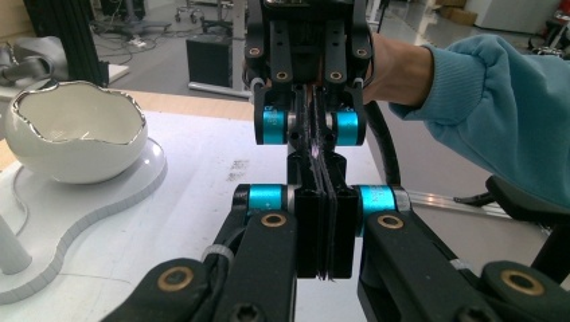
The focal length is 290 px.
How far is the spot at pixel x=312, y=306 from the bowl at x=77, y=130, in cm? Just the number.
Answer: 35.0
I need to know which is nearer the camera, the spot at pixel x=453, y=89 or the bowl at x=77, y=130.
Answer: spot at pixel x=453, y=89
I need the actual distance from the spot at pixel x=343, y=105 to the spot at pixel x=304, y=62, not the on-screen one. (in cm) Just the number.
Answer: 3.6
Looking at this photo, is the spot at pixel x=354, y=306 or the spot at pixel x=343, y=105 farther from where the picture was taken?
Answer: spot at pixel x=354, y=306
Relative to the camera, is the spot at pixel x=312, y=306 nearer than the spot at pixel x=304, y=62? Write 1 for yes and 0 for no.
Answer: 0
Depth to the spot at pixel x=26, y=173, please. (in cm) Just the number.
Answer: 35.2
Tell me the distance from the viewpoint to the spot at pixel x=366, y=59. (in cm) Just the number.
Answer: 15.8
If you measured straight from the spot at pixel x=26, y=173 to the spot at pixel x=366, y=59 with a ruler, what would you get, in cm? Just the number.
Answer: 41.4
